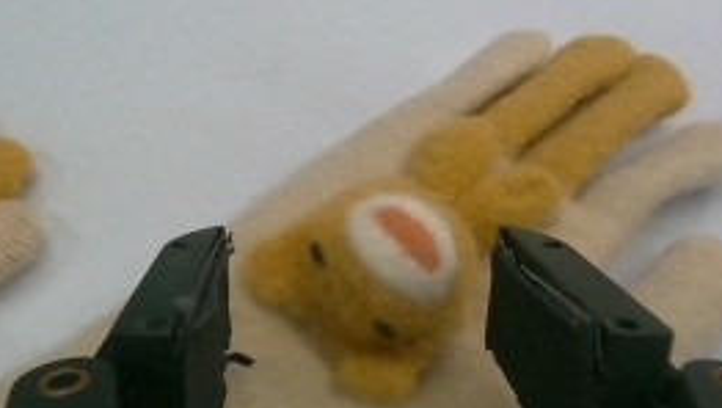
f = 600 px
Along the camera's viewing axis, the point at (197, 75) is 18.4 centimeters out.
The point at (321, 323) appears at a camera distance of 11.5 centimeters.
Looking through the camera, the point at (673, 260) is about 13.8 centimeters away.
Comparing the point at (671, 321) and the point at (285, 56), the smaller distance from the camera belongs to the point at (671, 321).
The point at (265, 56) appears at a camera distance of 19.3 centimeters.
The z-distance from the camera to the point at (392, 37) is 20.4 centimeters.
